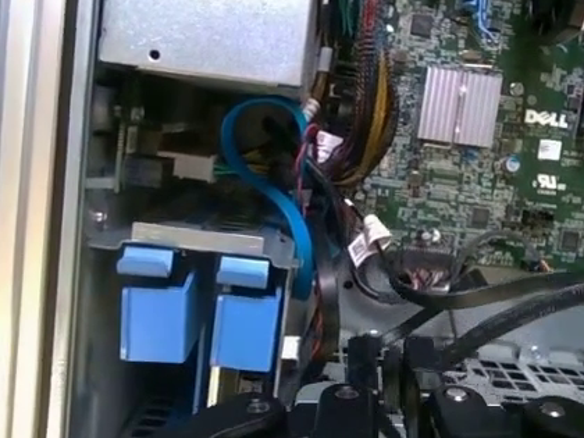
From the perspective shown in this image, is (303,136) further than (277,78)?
Yes

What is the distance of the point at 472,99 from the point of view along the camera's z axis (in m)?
0.30

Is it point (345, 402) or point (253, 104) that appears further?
point (253, 104)

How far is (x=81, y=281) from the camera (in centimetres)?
19.3

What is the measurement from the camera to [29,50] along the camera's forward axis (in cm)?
16.3

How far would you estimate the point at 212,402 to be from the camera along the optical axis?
0.21 meters

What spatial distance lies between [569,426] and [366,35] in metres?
0.18

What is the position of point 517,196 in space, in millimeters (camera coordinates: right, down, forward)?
(135, -13, 316)

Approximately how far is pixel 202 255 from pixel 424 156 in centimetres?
16.3

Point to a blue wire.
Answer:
[231, 139]

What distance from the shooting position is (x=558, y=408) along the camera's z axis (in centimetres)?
10.8

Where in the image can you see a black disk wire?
(540, 309)

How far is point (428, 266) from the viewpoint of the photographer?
32.0cm

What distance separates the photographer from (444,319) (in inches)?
13.34

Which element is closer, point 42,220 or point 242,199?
point 42,220

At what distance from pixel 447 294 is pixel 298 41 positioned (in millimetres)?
196

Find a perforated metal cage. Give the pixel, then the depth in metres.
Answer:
[554, 371], 0.332 metres

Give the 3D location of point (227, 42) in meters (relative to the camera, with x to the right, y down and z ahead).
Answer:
(-0.019, -0.054, 0.167)

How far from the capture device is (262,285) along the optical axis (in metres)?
0.19

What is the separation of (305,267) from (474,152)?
139mm
